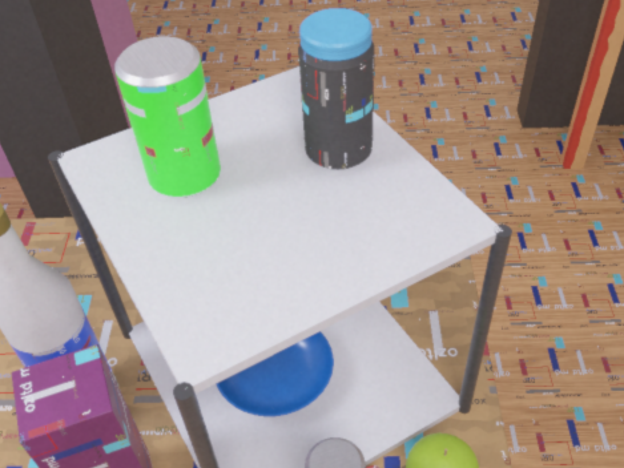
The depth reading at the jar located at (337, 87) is 57.4 centimetres.
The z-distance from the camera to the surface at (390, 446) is 75.0 centimetres.
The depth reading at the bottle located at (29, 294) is 65.0 centimetres.
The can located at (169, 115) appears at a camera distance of 56.1 centimetres.
